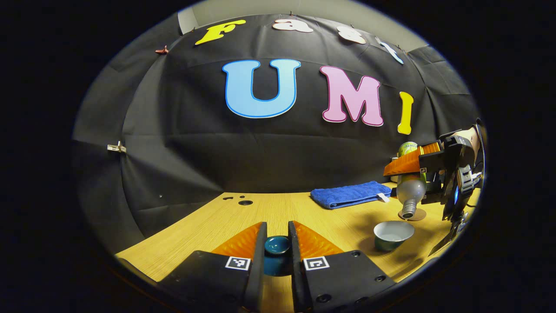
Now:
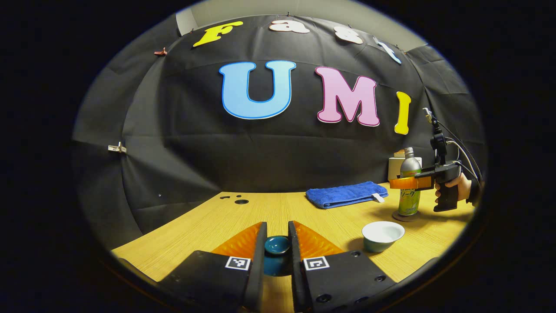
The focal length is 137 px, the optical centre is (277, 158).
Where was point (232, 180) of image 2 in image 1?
[235, 181]
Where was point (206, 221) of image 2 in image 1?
[211, 223]
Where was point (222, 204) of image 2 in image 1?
[226, 205]
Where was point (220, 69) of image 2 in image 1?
[224, 67]
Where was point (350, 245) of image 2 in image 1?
[361, 244]
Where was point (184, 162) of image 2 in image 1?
[186, 162]
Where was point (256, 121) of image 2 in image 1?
[260, 120]
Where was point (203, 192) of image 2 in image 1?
[205, 193]
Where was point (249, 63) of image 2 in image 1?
[253, 61]
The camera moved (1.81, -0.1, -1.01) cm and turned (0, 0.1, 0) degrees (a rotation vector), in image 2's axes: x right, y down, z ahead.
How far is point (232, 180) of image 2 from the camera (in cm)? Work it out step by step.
Same point in image 1: (235, 181)
Lens distortion: small
Corrected for the turn = (235, 181) rotated by (0, -0.1, 0) degrees = (235, 181)
Parallax in x = 235 − 232 = 3 px, too small to triangulate
Estimated depth ≈ 60.0 cm
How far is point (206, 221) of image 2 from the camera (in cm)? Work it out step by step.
Same point in image 1: (211, 223)
Lens distortion: too large to triangulate
Estimated depth ≈ 30.0 cm
